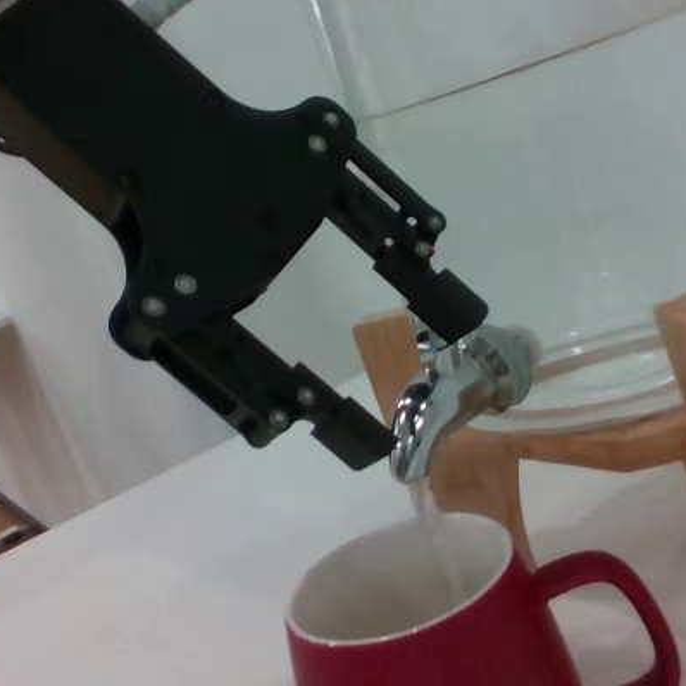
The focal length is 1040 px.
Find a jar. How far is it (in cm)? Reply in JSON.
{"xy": [526, 14], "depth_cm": 35.4}
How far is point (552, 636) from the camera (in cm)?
35.8
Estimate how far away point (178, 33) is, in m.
1.00
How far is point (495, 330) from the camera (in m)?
0.39
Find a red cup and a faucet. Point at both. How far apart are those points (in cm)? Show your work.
Red cup: pixel (376, 617), depth ≈ 40.4 cm
Faucet: pixel (492, 376), depth ≈ 38.5 cm
Offset in the image plane ≈ 10.4 cm
Depth offset = 40.4 - 38.5 = 1.9 cm
Total distance = sqrt(offset in the image plane^2 + depth offset^2) = sqrt(10.4^2 + 1.9^2) = 10.6 cm
